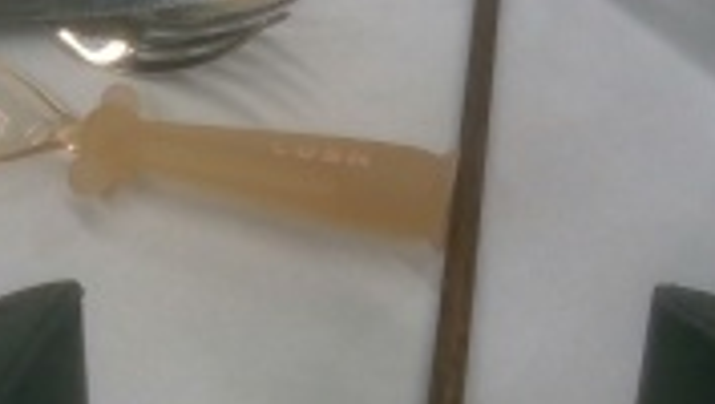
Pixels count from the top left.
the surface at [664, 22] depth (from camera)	20.5 cm
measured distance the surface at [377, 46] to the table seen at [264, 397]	8.5 cm
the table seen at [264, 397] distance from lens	16.6 cm
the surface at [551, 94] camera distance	19.7 cm
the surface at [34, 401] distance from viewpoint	7.9 cm
